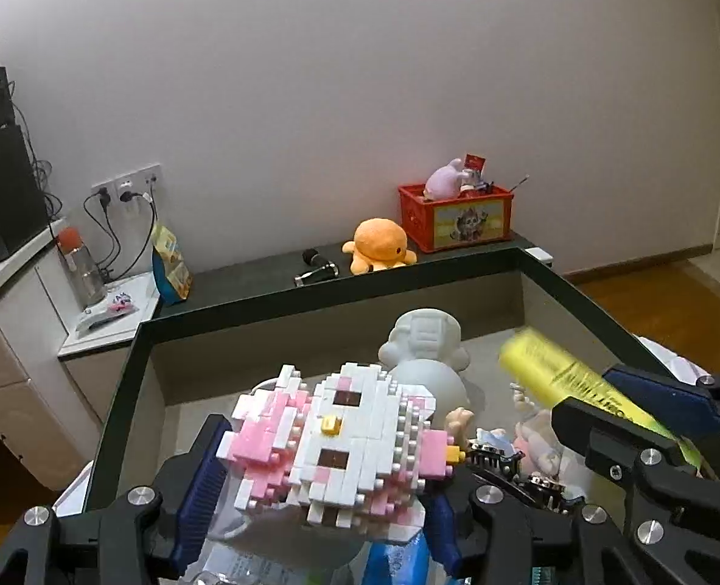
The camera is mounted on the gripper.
Q: I'd like the distance from the camera to the highlighter seen at x=564, y=375.
1. 125mm 2. 203mm 3. 538mm 4. 331mm
A: 1.
Q: At what distance from the camera does the dark-rimmed box seen at x=321, y=290 appear?
1. 484mm 2. 974mm 3. 241mm
A: 3.
Q: whether the white figurine seen at x=427, y=350 is farther from the viewer than the point at x=548, y=364
1. Yes 2. No
A: 1.
Q: how far away is the orange plush seen at x=381, y=245 from the camera in this shot
1. 484mm 2. 1963mm 3. 3955mm 4. 975mm
A: 4.
